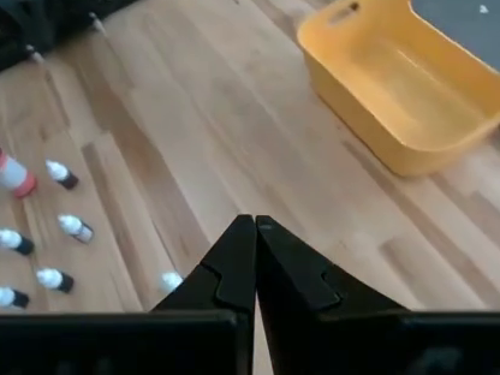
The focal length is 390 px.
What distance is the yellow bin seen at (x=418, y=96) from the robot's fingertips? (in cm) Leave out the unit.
39.6
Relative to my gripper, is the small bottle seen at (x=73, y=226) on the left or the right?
left
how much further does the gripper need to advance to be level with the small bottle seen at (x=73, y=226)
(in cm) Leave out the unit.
25.6
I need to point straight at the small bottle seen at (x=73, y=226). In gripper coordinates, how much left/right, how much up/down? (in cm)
16.2 left, then 14.6 down
